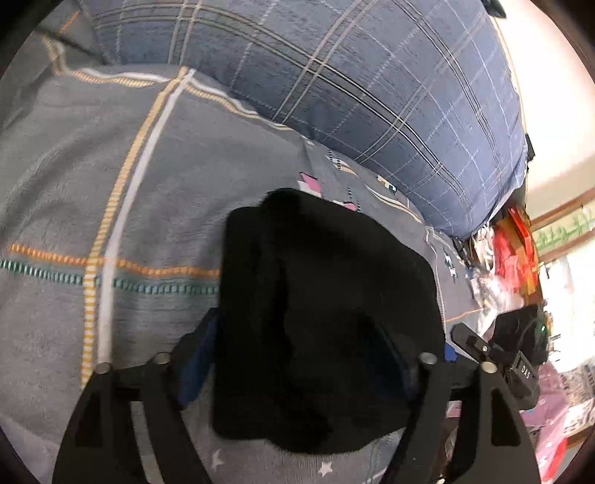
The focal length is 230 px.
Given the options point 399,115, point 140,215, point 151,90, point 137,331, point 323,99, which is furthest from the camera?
point 399,115

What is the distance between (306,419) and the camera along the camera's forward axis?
0.098 meters

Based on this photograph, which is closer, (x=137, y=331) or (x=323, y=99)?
(x=137, y=331)

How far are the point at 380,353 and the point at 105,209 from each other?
0.160 meters

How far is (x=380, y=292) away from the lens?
0.439 ft

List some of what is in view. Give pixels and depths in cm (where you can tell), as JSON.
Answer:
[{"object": "black pants", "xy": [320, 320], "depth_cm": 11.6}, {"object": "grey patterned bedspread", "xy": [93, 179]}, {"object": "large blue plaid pillow", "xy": [372, 82], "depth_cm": 23.2}]

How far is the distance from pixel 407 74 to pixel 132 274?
0.377 m

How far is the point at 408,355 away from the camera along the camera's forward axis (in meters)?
0.072

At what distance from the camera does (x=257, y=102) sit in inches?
9.51

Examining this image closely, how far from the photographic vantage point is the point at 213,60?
0.177m

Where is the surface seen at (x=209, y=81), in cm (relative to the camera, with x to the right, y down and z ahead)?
(-9.6, -18.6, 19.0)

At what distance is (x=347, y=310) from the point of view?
0.394 ft

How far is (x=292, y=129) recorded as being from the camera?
0.870 ft

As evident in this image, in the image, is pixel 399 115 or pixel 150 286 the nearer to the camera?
pixel 150 286

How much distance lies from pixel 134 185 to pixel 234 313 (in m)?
0.100

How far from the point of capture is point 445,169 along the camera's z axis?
39.0 centimetres

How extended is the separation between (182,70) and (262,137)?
0.127 m

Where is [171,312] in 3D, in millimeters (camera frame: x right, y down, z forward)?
(-65, 33, 104)
